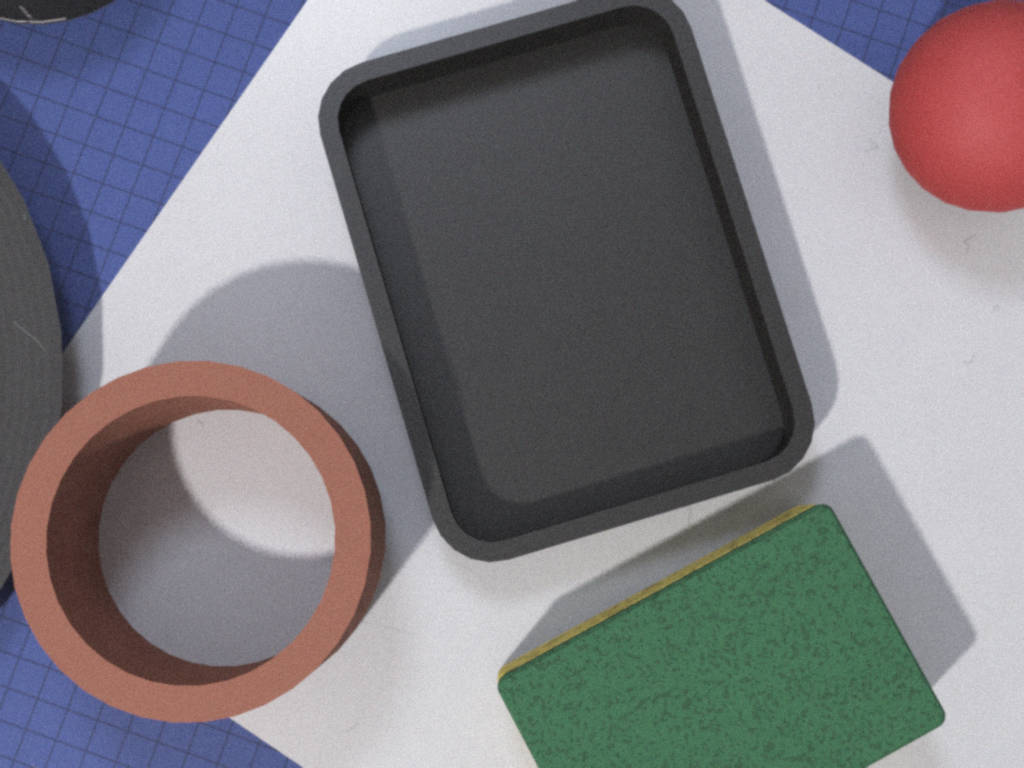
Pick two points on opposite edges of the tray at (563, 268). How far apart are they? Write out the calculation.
Physical size ≈ 15.1 cm
Opposite edges: (491, 25), (639, 519)
Apparent size = √((639 - 491)² + (519 - 25)²) = 516 px
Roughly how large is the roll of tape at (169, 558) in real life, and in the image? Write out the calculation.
Physical size ≈ 9.6 cm
Opposite edges: (51, 657), (335, 420)
Apparent size = √((335 - 51)² + (657 - 420)²) = 370 px
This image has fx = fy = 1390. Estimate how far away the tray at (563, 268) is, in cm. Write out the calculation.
Depth = focal length · physical size / apparent size = 1390 · 15.1 / 516 = 40.7 cm
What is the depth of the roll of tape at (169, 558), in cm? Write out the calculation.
Depth = focal length · physical size / apparent size = 1390 · 9.6 / 370 = 36.1 cm
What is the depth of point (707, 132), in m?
0.41
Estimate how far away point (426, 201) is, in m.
0.42
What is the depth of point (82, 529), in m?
0.40
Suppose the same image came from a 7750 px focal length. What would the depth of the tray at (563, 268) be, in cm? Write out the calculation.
Depth = focal length · physical size / apparent size = 7750 · 15.1 / 516 = 226.8 cm
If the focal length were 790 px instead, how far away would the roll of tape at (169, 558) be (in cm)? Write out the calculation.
Depth = focal length · physical size / apparent size = 790 · 9.6 / 370 = 20.5 cm
